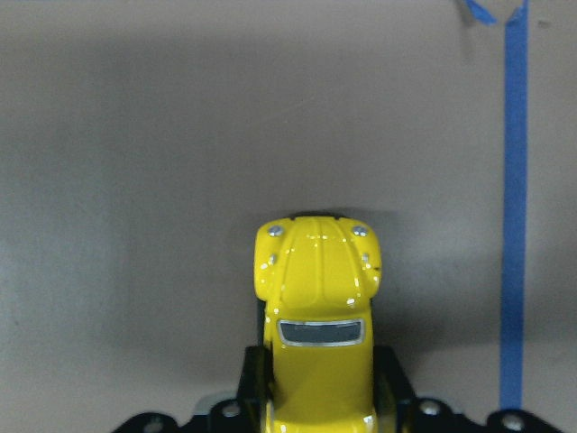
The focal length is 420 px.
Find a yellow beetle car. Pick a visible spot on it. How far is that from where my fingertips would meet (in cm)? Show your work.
Where the fingertips would meet: pixel (323, 368), depth ≈ 16.0 cm
Yellow beetle car: pixel (317, 263), depth ≈ 14.4 cm
Forward = object depth − fingertip depth = 14.4 − 16.0 = -1.6 cm
Right of the fingertips ≈ -0.3 cm
Down from the fingertips ≈ -4.2 cm
Distance = √(forward² + right² + down²) = √((-1.6)² + (-0.3)² + (-4.2)²) = 4.5 cm
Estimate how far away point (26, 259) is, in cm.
17.8
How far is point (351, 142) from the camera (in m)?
0.178
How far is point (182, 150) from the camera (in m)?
0.177
